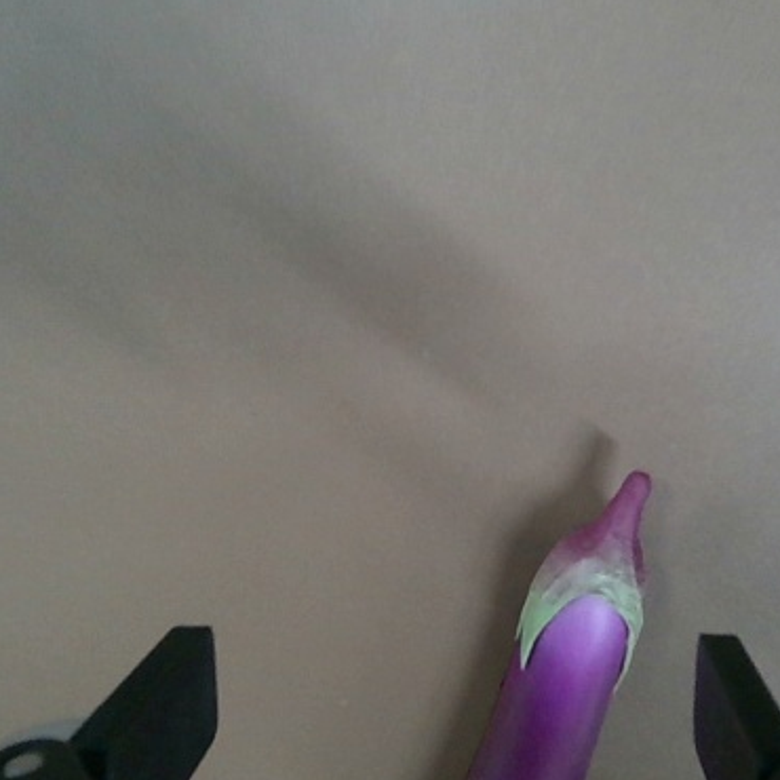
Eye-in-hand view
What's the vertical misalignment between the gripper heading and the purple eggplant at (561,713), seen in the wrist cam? 2.0 inches down
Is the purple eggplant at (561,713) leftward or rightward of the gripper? right
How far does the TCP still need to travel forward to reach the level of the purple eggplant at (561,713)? approximately 3.2 inches
